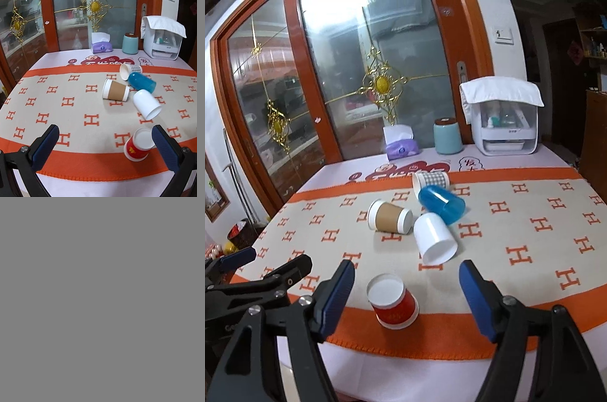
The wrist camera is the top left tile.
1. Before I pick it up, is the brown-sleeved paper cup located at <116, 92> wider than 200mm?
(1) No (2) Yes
(1) No
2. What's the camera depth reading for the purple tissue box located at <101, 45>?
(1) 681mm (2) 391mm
(1) 681mm
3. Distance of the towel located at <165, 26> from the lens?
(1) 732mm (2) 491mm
(2) 491mm
